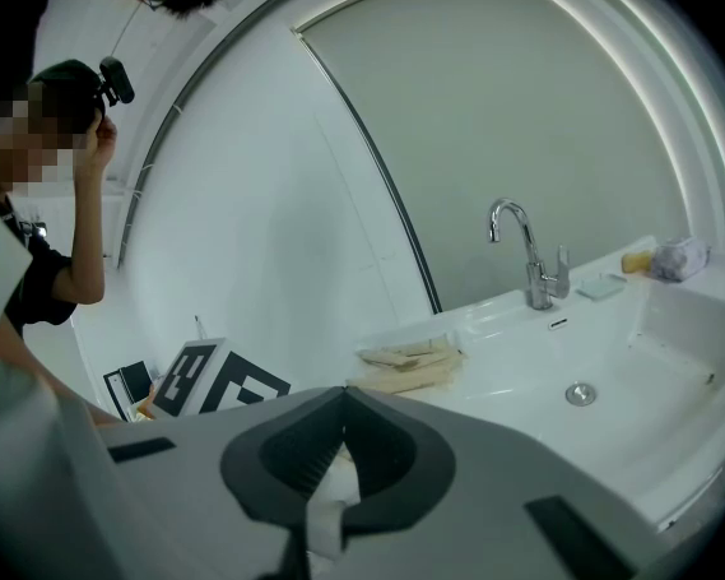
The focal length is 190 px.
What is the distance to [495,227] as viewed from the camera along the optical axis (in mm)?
309

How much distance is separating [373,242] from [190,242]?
0.962 metres

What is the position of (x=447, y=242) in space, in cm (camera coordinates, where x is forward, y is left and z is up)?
(64.3, -30.1, 16.6)

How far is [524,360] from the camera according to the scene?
1.091 feet

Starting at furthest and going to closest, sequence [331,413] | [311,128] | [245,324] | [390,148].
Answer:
[245,324] > [390,148] > [311,128] > [331,413]

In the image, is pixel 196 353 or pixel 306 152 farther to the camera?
pixel 306 152

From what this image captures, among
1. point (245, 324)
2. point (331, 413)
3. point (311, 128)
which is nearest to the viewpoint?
point (331, 413)

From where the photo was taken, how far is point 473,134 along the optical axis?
533 mm

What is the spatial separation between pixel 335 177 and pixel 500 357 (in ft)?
2.094

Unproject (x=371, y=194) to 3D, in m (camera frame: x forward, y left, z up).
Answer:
(0.513, -0.027, 0.270)

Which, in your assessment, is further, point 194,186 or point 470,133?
point 194,186

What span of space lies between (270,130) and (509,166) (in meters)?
0.885

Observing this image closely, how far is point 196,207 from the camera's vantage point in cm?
76.6

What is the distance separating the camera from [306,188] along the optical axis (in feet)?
1.871

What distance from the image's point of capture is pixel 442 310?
686mm

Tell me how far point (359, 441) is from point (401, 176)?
762 millimetres

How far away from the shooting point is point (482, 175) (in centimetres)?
55.9

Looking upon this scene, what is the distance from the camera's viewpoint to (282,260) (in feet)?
2.114

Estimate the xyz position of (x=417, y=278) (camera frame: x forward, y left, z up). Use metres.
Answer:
(0.511, -0.148, 0.031)

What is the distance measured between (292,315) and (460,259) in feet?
2.074

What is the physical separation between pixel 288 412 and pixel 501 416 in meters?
0.429

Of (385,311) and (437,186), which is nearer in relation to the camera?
(385,311)

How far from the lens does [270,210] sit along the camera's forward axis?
24.73 inches
